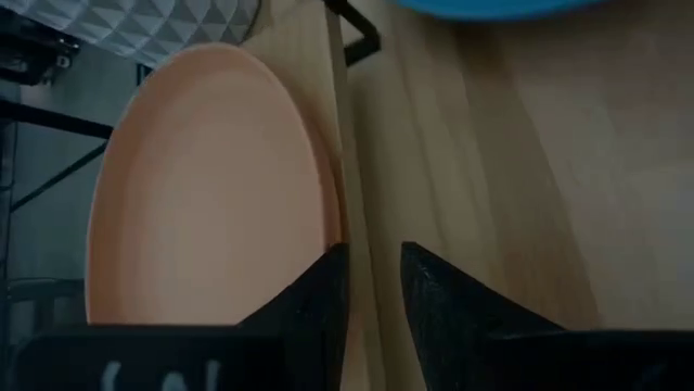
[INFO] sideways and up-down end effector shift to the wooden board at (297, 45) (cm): 3 left, 7 up
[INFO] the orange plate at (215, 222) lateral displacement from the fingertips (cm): 8 left
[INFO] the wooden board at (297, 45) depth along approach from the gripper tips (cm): 7
